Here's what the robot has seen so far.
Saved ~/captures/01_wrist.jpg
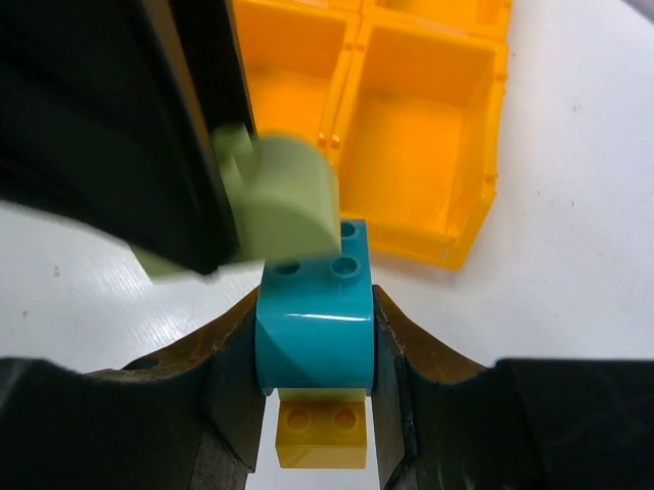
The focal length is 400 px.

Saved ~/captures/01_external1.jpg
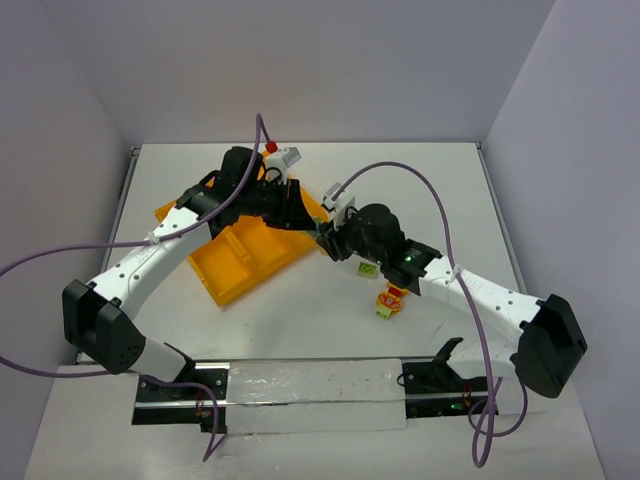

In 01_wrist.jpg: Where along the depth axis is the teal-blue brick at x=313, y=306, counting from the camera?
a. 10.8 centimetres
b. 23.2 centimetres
a
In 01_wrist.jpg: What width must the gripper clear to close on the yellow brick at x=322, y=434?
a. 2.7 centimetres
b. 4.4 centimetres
a
